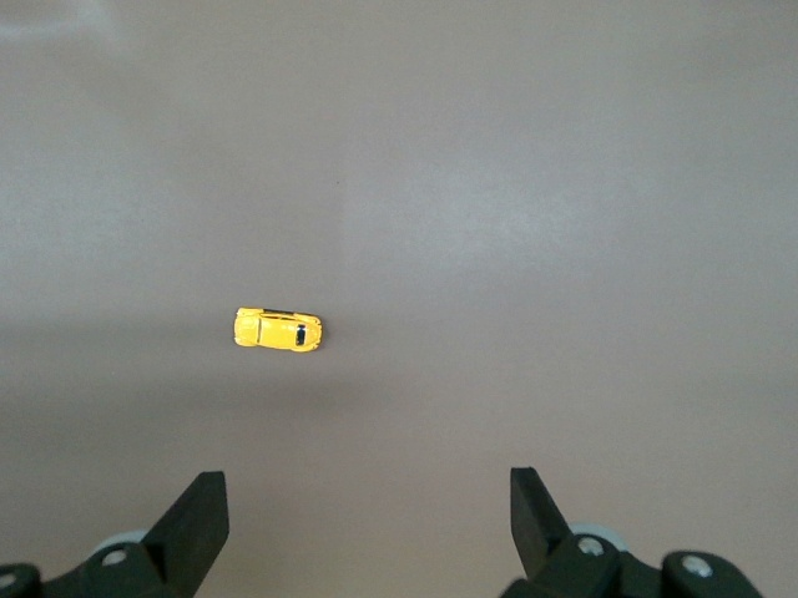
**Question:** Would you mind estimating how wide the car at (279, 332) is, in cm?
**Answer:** 4.5 centimeters.

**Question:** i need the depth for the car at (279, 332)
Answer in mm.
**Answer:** 569 millimeters.

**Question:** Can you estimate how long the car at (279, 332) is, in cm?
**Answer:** 10.7 centimeters.

